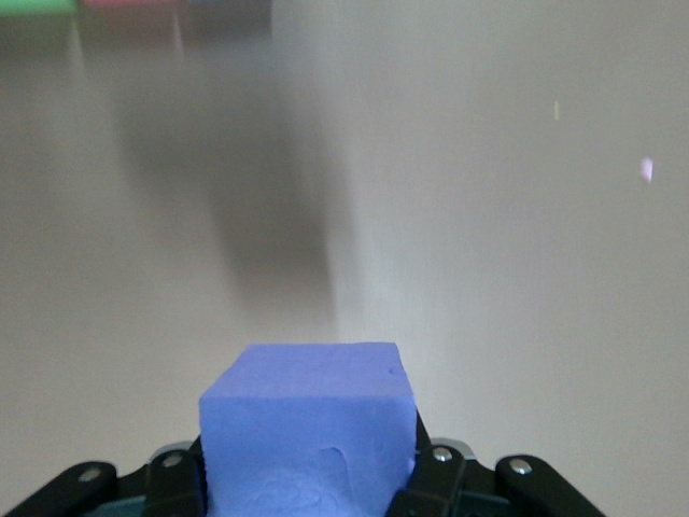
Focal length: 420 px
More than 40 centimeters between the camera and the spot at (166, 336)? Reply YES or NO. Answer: NO.
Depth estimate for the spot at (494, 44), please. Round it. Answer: 29 centimeters.
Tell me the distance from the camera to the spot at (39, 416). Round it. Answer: 30 centimeters.
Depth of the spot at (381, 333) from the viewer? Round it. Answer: 31 centimeters.
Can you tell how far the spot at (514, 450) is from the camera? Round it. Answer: 32 centimeters.
